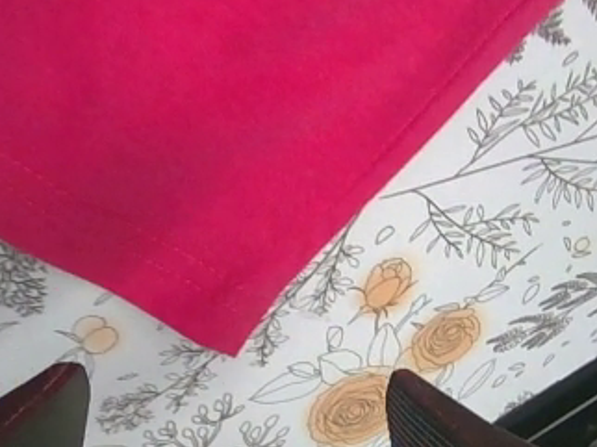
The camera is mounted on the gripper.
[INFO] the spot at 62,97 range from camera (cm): 16.9
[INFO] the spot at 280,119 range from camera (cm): 19.3
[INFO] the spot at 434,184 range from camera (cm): 22.4
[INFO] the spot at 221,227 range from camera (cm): 20.3
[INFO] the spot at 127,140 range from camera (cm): 18.0
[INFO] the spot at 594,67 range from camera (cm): 22.2
